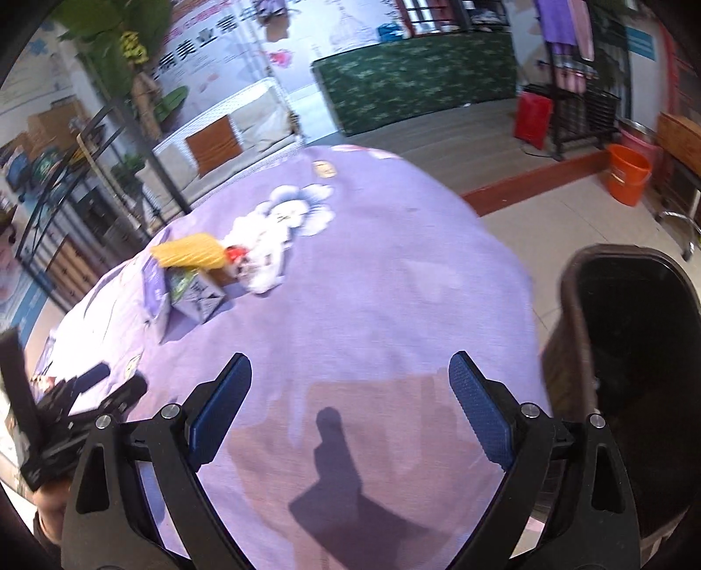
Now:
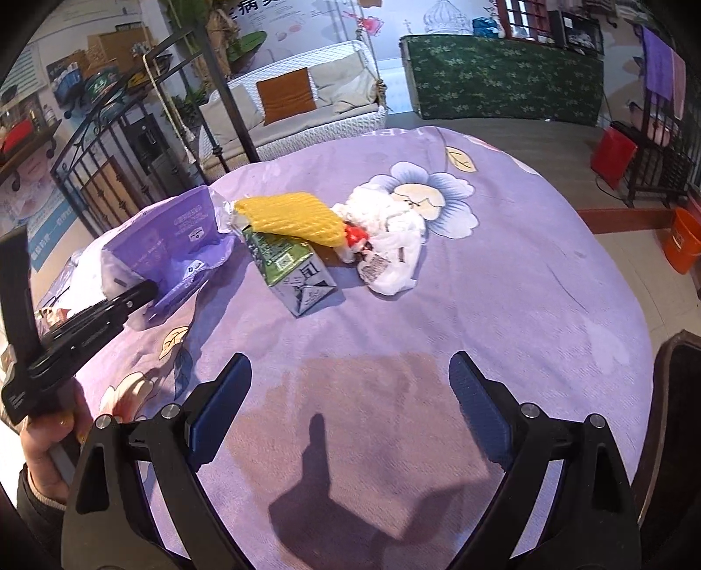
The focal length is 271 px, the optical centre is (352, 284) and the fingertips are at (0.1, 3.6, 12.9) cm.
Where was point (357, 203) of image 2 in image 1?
[237, 230]
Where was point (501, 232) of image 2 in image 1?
[350, 217]
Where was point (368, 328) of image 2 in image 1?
[245, 320]
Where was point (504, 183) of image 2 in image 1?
[359, 175]
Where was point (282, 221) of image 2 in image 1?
[178, 256]
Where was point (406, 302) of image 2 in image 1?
[274, 294]
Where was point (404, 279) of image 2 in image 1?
[272, 277]
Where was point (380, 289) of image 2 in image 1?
[253, 289]
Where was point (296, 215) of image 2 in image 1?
[189, 250]
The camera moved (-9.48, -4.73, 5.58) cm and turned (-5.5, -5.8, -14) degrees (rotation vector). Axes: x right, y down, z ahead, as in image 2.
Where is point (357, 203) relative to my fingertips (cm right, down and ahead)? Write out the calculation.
Match in image 1: (237, 230)
Lens distortion: too large to triangulate
Depth ≈ 27.3 cm
Right of the camera ≈ 0.5 cm
Down from the camera ≈ -8.4 cm
Offset = (right, down, depth) - fingertips = (0.5, -8.4, 27.3) - (0.1, 3.6, 12.9) = (0.4, -12.0, 14.4) cm
Between the fingers? no
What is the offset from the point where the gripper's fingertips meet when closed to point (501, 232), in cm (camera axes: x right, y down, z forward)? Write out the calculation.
Match in image 1: (350, 217)
Lens distortion: too large to triangulate
Depth ≈ 22.5 cm
Right of the camera ≈ 14.0 cm
Down from the camera ≈ -4.9 cm
Offset = (right, down, depth) - fingertips = (14.0, -4.9, 22.5) - (0.1, 3.6, 12.9) = (13.9, -8.5, 9.6) cm
Between the fingers? no
